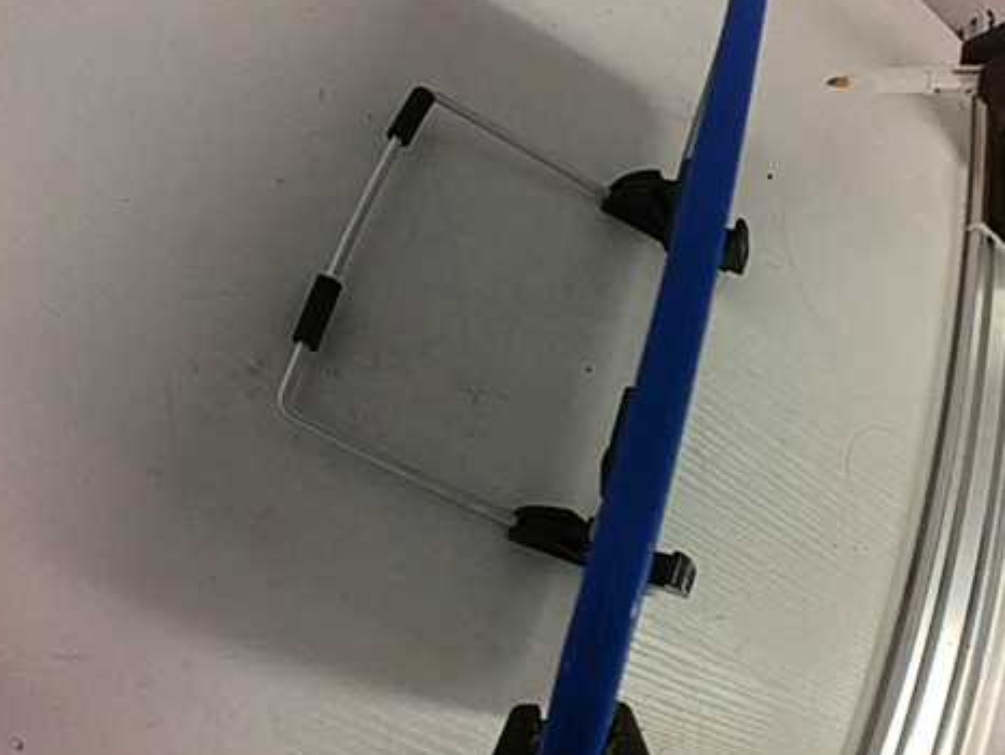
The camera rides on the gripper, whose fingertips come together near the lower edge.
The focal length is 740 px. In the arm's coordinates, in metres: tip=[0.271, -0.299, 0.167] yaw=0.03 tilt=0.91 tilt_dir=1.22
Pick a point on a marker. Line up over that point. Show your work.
Marker: pixel (904, 78)
Where the gripper would land: (376, 664)
Offset right in the picture ≈ 0.123 m
Offset up in the picture ≈ 0.176 m
Picture right, in the arm's axes = (cos(yaw), sin(yaw)) = (cos(0.03), sin(0.03)) = (1.000, 0.030)
Picture up, in the arm's axes = (-sin(yaw), cos(yaw)) = (-0.030, 1.000)
Move = offset right · picture right + offset up · picture up = 0.123 · (1.000, 0.030) + 0.176 · (-0.030, 1.000) = (0.118, 0.180) m
Target = tip + move = (0.271, -0.299) + (0.118, 0.180) = (0.389, -0.119) m
Length of the move = √(0.118² + 0.180²) = 0.215 m
Lined up before the move (within 0.02 m)? 0.215 ≥ 0.02, so no
